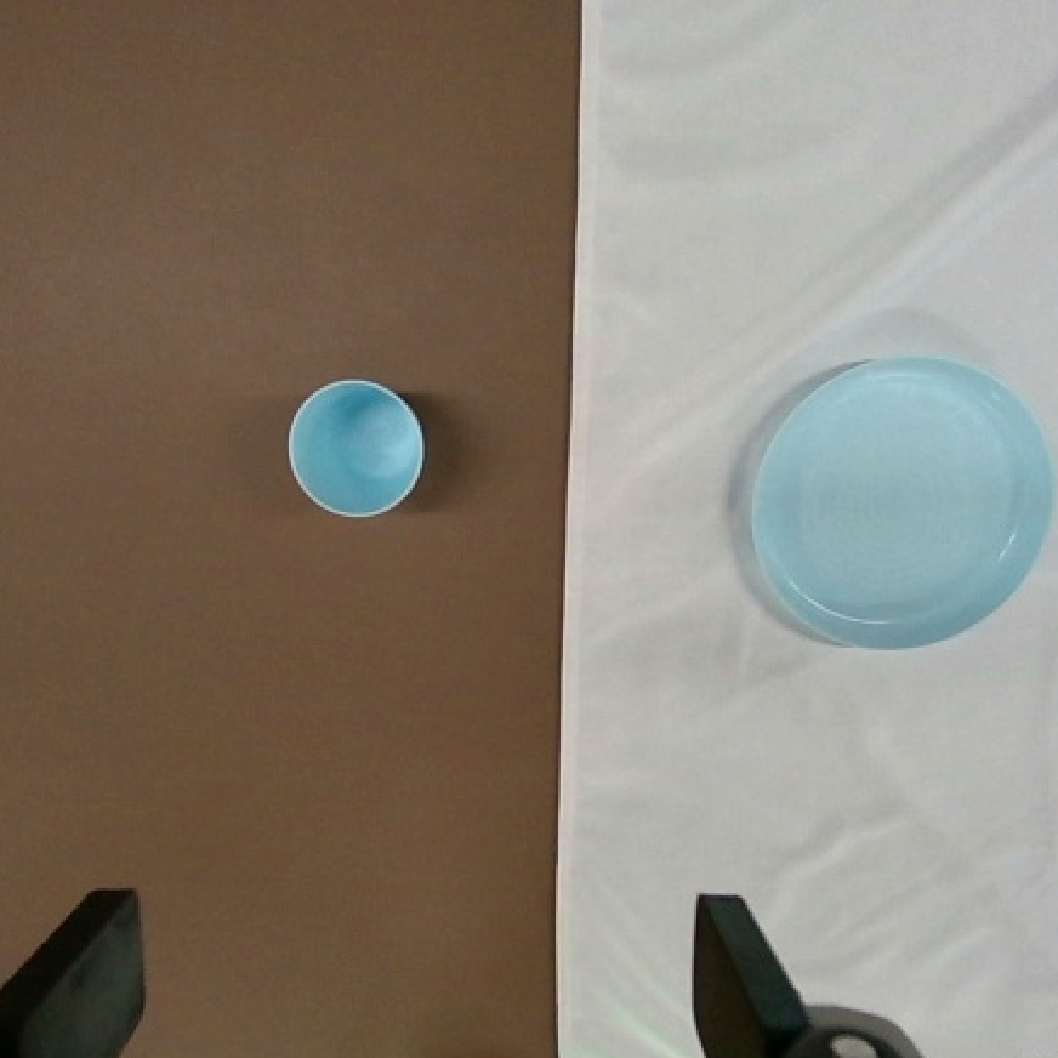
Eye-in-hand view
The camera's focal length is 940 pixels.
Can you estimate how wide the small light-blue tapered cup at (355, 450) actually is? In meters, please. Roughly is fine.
Close to 0.09m.
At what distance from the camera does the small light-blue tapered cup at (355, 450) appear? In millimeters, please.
The small light-blue tapered cup at (355, 450) sits about 605mm away.
